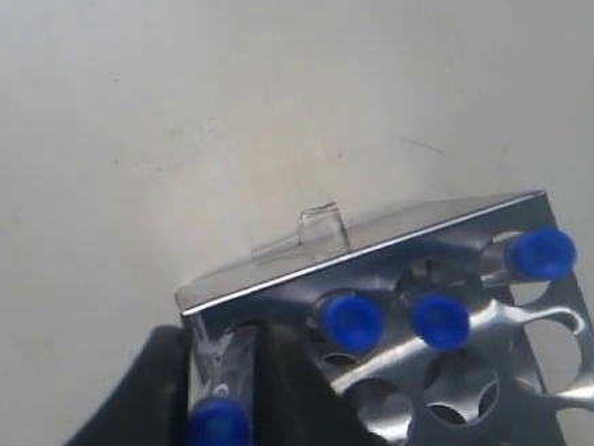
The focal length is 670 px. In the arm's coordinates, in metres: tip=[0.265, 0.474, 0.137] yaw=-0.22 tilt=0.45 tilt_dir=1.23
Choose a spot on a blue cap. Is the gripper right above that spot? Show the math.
Blue cap: pixel (354, 320)
Where the gripper would land: (206, 335)
Error right in the picture ≈ 0.031 m
Error up in the picture ≈ 0.007 m
Picture right, in the arm's axes = (cos(yaw), sin(yaw)) = (cos(-0.22), sin(-0.22)) = (0.976, -0.218)
Picture up, in the arm's axes = (-sin(yaw), cos(yaw)) = (0.218, 0.976)
Move = error right × picture right + error up × picture up = 0.031 × (0.976, -0.218) + 0.007 × (0.218, 0.976) = (0.032, 0.000) m
New position = tip + move = (0.265, 0.474) + (0.032, 0.000) = (0.297, 0.474) m
Distance to move = √(0.032² + 0.000²) = 0.032 m
Lined up (within 0.02 m)? 0.032 ≥ 0.02, so no
